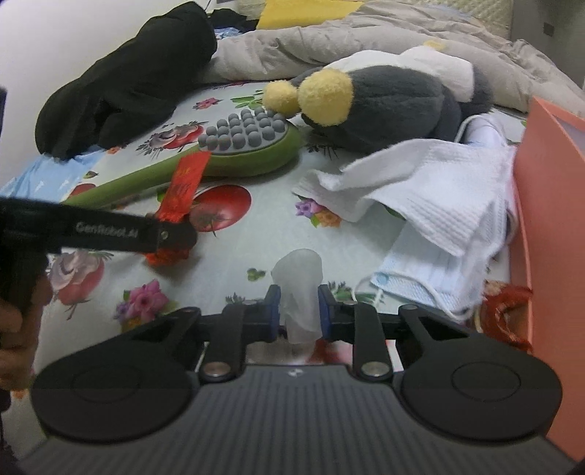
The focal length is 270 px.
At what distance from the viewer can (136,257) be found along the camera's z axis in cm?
22.6

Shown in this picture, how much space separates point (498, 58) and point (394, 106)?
46.4 cm

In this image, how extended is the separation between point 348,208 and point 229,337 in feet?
0.583

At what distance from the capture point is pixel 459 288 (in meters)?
0.156

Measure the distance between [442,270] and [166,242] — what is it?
19.2 cm

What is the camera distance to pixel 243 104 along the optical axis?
1.416 ft

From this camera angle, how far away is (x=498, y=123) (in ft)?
0.841

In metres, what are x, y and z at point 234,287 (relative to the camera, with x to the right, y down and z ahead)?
(-0.047, 0.047, 0.199)

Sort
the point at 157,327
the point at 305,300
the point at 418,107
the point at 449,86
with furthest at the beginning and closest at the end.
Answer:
1. the point at 449,86
2. the point at 418,107
3. the point at 305,300
4. the point at 157,327

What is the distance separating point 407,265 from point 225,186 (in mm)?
201

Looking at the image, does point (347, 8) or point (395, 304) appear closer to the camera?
point (395, 304)

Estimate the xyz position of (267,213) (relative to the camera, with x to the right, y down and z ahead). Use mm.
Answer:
(-27, -12, 250)

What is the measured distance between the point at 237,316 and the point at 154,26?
59.2cm

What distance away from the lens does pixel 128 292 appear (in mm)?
199

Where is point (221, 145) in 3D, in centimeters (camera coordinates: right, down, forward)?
(-7.8, -8.3, 26.6)

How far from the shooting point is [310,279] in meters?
0.142

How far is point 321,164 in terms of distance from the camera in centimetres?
29.4

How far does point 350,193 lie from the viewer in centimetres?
22.6

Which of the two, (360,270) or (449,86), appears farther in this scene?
(449,86)

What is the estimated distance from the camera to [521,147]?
204 millimetres

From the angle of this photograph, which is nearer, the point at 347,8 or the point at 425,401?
the point at 425,401

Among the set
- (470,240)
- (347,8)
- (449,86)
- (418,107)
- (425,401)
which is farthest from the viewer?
(347,8)

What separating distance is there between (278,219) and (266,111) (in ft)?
0.447
